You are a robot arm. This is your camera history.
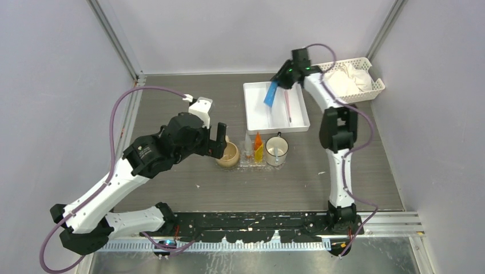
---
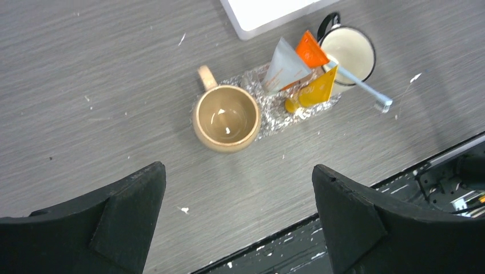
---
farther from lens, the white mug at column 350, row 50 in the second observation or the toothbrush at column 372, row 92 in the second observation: the white mug
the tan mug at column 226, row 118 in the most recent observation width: 0.094 meters
